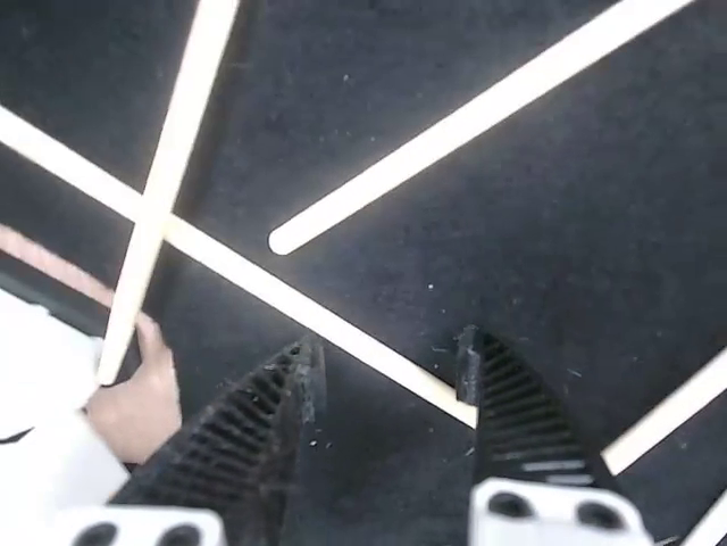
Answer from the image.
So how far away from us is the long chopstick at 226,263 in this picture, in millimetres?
The depth is 115 millimetres.
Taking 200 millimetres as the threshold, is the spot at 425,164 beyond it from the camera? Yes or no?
No
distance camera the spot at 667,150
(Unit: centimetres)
That's 10.0 centimetres.
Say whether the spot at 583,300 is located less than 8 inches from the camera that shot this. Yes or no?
Yes
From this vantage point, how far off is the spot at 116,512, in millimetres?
Estimated at 74 millimetres.
